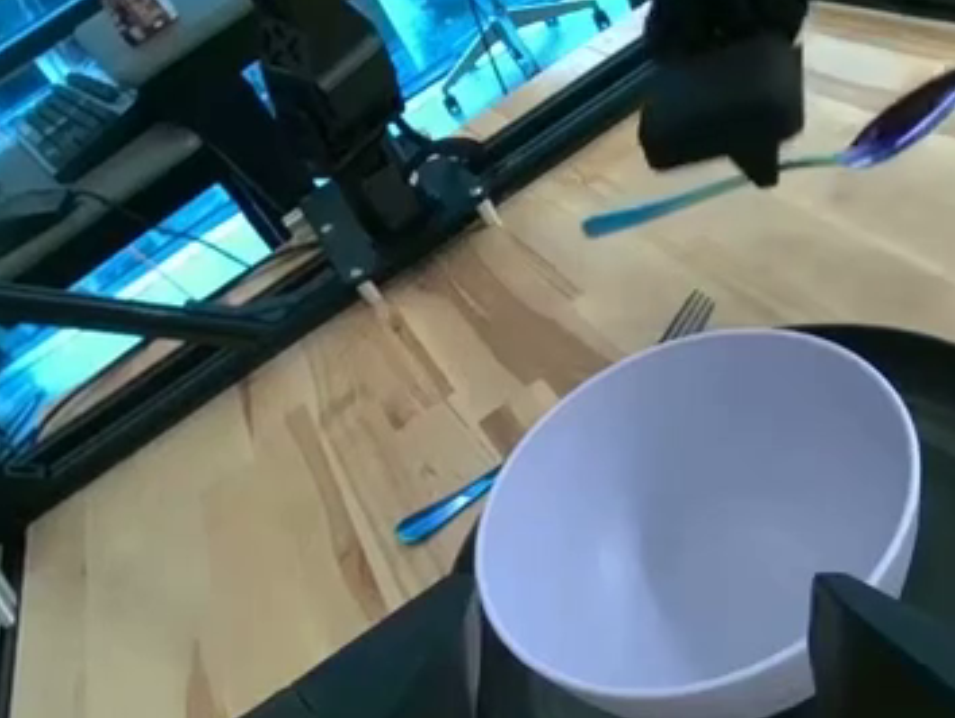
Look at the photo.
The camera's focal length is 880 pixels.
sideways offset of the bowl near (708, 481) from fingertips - right by 4 cm
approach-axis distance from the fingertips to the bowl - 24 cm
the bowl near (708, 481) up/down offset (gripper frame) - down by 8 cm
